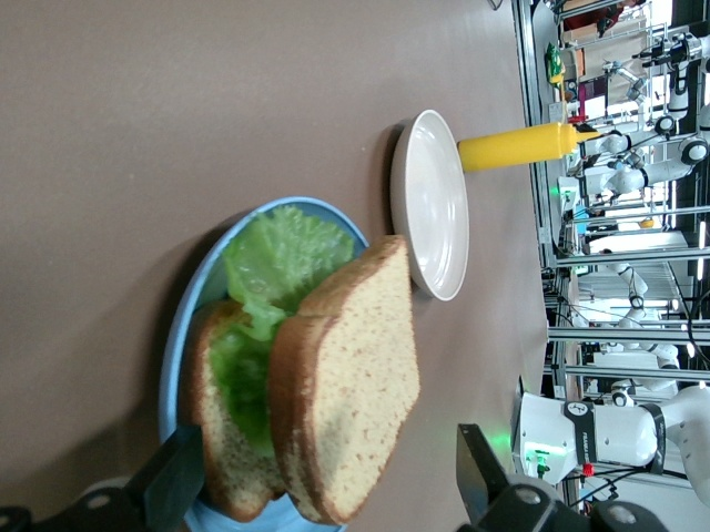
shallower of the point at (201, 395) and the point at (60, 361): the point at (60, 361)
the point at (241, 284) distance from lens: 7.1in
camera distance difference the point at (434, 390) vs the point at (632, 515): 15.0in
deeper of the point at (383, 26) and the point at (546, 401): the point at (546, 401)
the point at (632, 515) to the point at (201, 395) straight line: 5.9in
